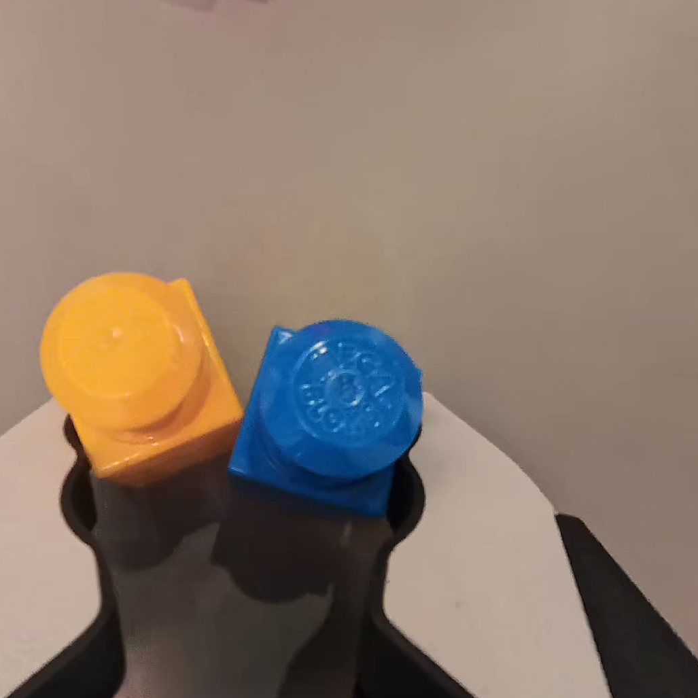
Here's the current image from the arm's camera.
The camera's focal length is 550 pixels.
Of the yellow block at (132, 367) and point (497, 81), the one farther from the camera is point (497, 81).
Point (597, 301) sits 17.5 cm from the camera.
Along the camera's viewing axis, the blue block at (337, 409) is 8.7 cm out.
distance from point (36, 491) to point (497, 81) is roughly 18.0 cm
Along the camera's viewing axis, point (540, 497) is 9.6 cm out.
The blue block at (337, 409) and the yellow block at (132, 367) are 3.3 cm apart.
